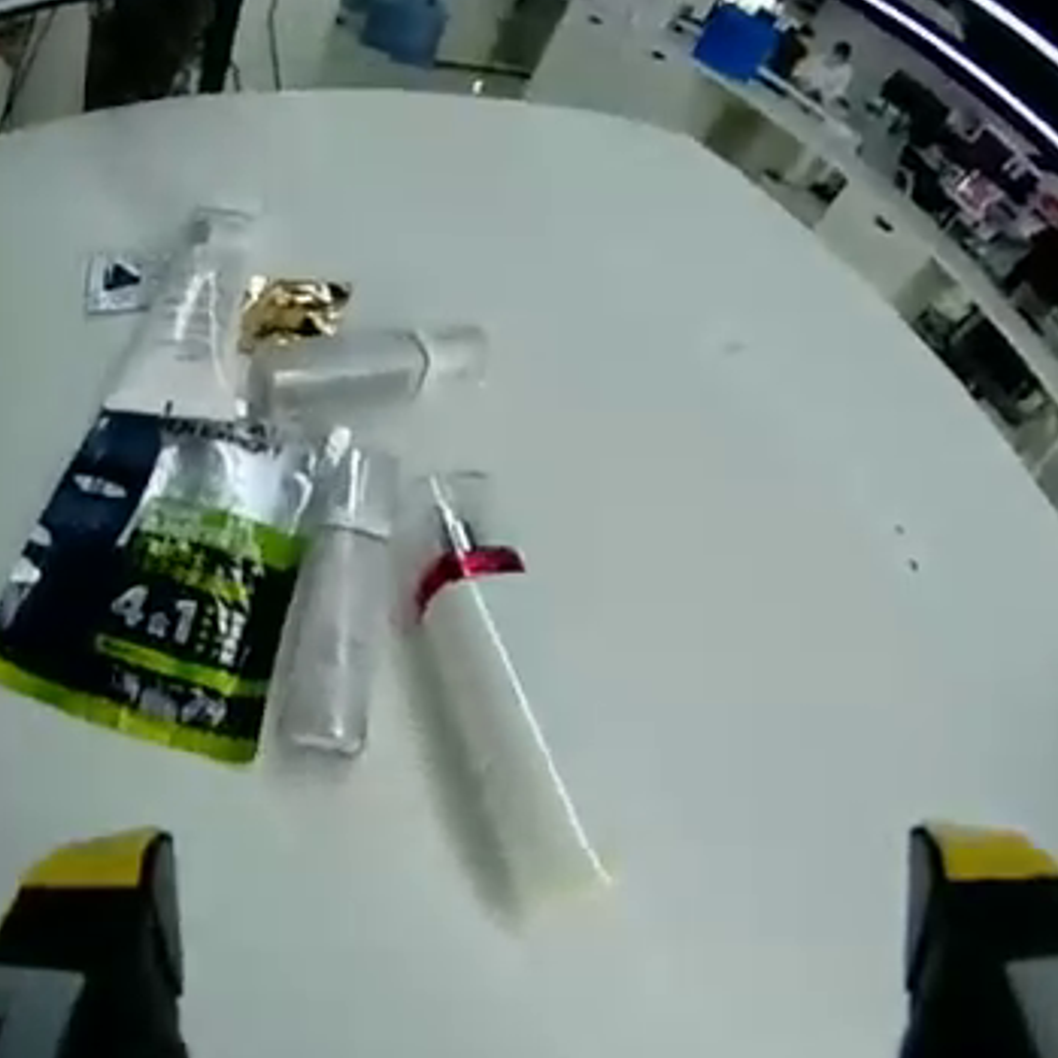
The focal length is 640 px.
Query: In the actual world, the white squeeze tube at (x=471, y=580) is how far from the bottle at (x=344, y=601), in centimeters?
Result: My estimate is 4.6 centimeters.
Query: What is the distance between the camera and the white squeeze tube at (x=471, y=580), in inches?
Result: About 8.9 inches from the camera.
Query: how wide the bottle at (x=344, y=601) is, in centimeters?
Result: About 3.2 centimeters across.
